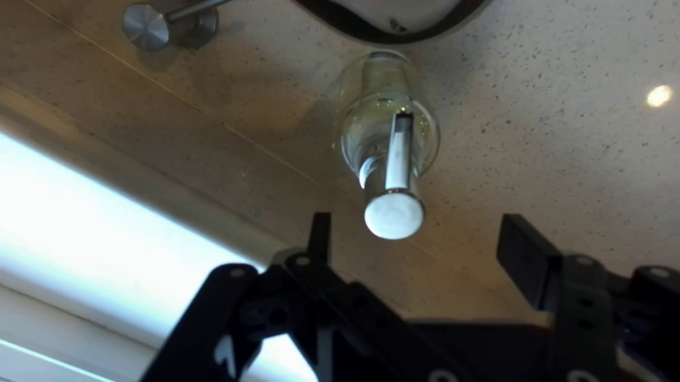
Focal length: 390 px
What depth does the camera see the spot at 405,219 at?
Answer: Close to 17.9 cm.
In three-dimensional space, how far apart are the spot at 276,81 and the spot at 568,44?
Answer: About 24.5 cm.
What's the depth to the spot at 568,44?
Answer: Roughly 31.8 cm.
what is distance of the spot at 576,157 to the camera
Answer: 37.1 cm from the camera.
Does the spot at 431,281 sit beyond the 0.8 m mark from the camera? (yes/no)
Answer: No
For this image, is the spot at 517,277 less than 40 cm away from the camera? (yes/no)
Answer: Yes
